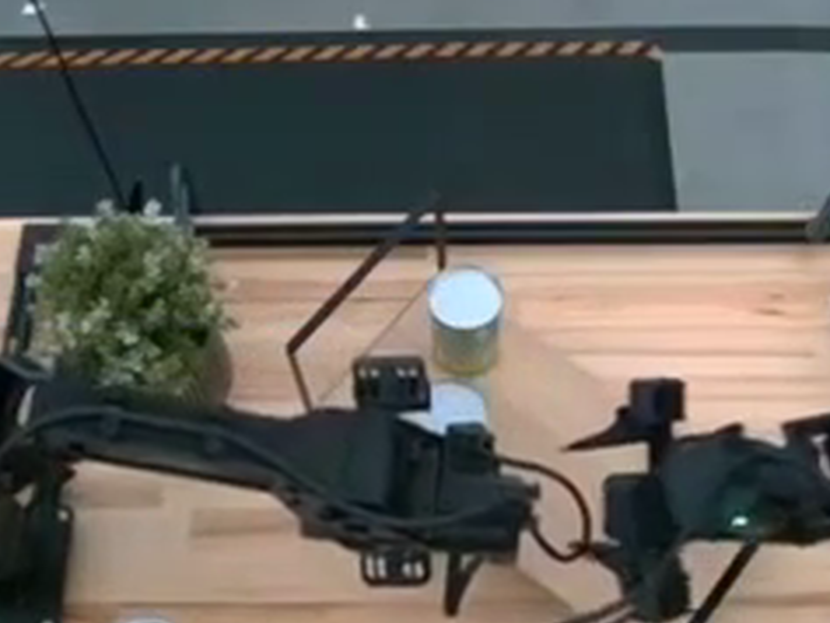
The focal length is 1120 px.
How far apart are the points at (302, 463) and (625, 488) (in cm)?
22.3
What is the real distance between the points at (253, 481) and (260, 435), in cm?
2.9
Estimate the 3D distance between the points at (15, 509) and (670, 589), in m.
0.532
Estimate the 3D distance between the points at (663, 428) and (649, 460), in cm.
2.6
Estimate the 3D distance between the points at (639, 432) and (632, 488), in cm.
7.6
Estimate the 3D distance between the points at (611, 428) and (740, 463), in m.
0.167
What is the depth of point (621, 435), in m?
0.835
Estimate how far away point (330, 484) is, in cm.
68.0
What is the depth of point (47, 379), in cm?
66.1
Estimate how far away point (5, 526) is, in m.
0.907
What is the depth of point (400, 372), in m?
0.845
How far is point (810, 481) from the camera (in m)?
0.724
